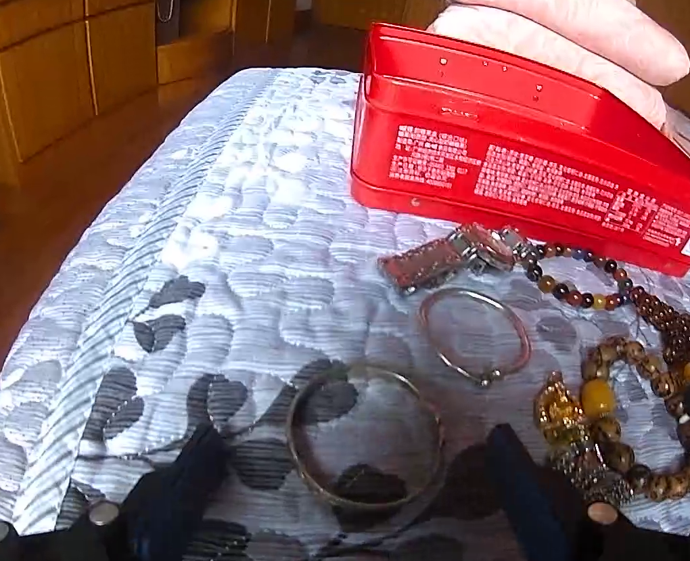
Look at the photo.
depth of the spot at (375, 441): 12 centimeters
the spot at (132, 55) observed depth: 135 centimeters
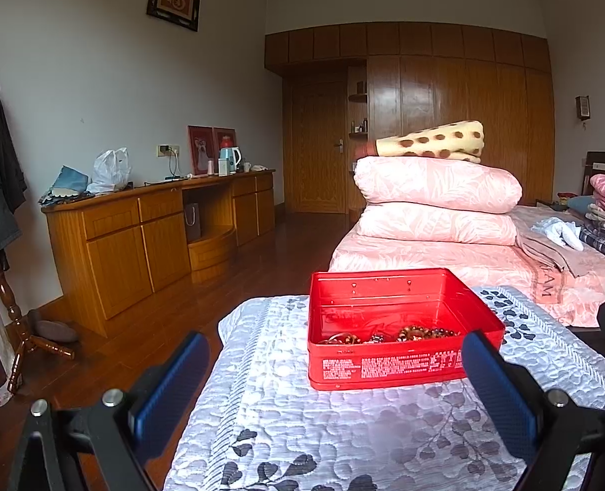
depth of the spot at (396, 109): 322 centimeters
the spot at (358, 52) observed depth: 315 centimeters
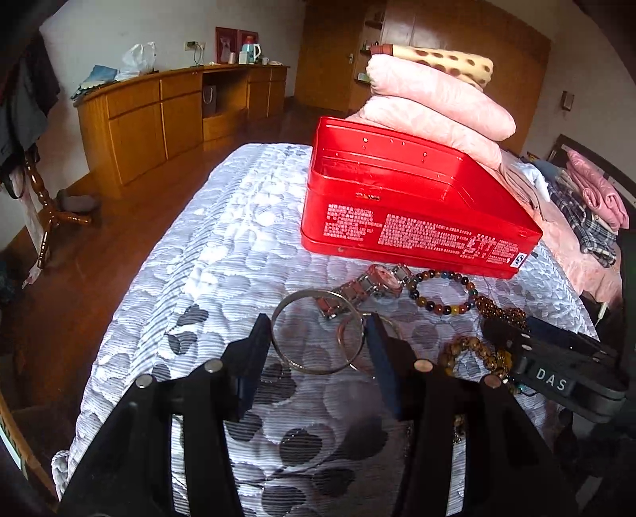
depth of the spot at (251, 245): 20 centimeters
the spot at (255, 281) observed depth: 17 centimeters
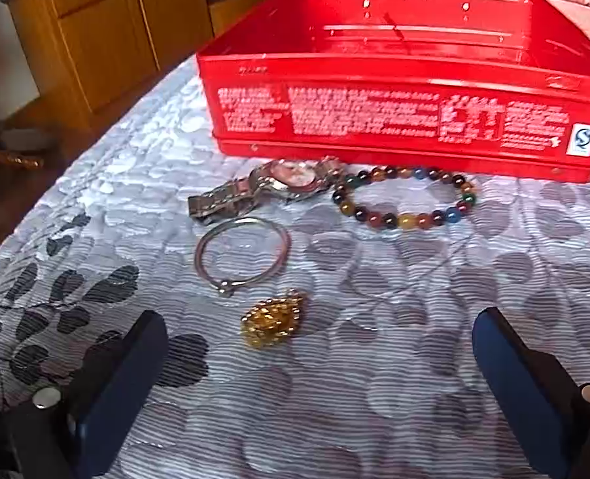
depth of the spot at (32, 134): 132 centimeters
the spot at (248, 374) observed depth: 15 centimeters
